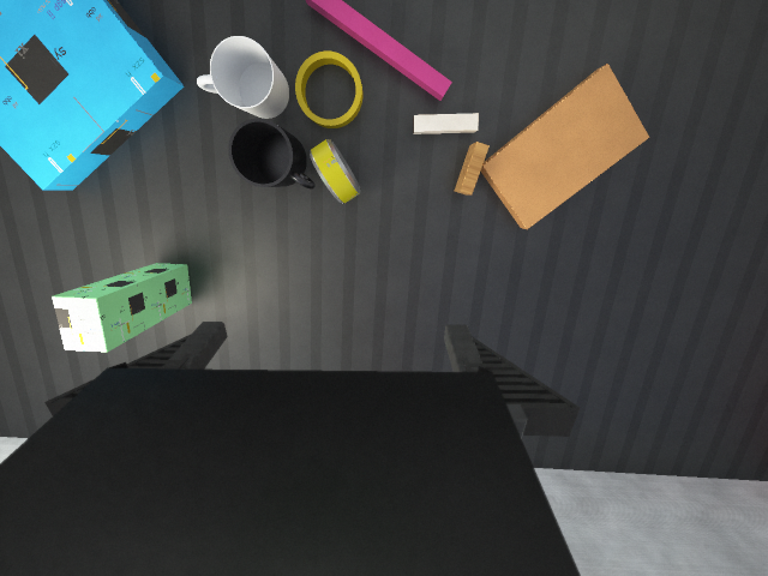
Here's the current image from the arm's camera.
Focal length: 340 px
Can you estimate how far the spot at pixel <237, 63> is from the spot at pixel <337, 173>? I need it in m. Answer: 0.207 m
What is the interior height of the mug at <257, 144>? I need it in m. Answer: 0.079 m
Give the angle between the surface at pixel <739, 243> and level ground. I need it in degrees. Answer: 0 deg
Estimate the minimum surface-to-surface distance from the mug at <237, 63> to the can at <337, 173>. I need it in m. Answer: 0.073 m
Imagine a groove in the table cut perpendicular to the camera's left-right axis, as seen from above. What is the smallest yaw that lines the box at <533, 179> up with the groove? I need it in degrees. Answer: 49 deg
